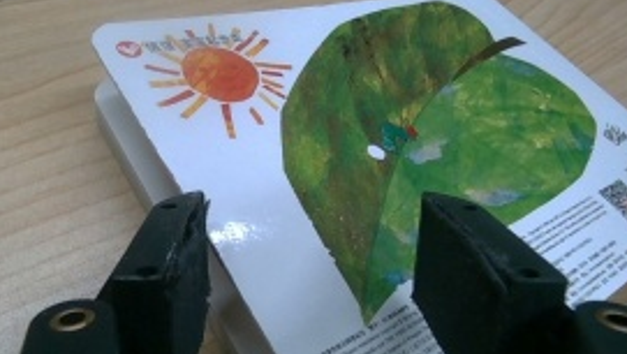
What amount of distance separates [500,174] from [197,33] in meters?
0.10

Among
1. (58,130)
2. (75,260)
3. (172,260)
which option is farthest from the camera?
(58,130)

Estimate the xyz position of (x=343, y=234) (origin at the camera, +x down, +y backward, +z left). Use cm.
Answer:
(1.5, -12.8, -0.7)

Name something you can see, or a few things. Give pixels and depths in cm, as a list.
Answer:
- book [375, 158]: 14.8 cm

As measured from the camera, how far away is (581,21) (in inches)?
11.01

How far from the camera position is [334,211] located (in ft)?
0.44

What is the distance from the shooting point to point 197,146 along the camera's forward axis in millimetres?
133

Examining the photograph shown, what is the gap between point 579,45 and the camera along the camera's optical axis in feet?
0.86

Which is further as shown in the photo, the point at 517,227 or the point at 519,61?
the point at 519,61

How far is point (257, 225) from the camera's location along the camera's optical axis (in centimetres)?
11.7

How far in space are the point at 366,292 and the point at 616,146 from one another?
12.8cm

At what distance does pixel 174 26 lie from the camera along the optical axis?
6.30 inches

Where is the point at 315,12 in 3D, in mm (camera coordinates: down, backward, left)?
(-59, -186, 0)

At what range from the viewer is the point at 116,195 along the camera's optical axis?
0.14 m

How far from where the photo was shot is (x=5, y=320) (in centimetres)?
10.9

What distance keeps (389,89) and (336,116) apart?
2.5 cm

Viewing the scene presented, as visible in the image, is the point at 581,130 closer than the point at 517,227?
No

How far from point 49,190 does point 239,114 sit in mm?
57
